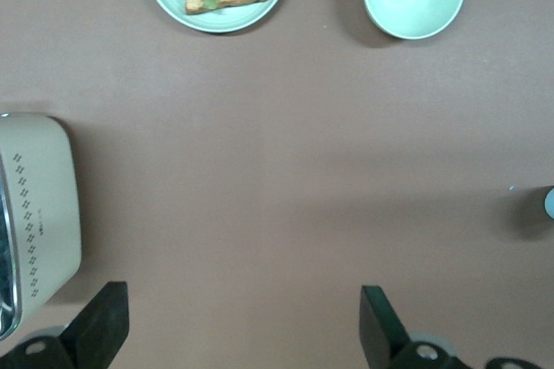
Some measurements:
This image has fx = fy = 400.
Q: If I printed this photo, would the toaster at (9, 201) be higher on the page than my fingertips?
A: yes
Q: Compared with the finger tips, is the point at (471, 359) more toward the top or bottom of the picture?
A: bottom
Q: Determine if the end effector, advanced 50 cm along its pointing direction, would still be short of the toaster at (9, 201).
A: no
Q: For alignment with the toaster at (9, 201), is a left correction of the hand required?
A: yes
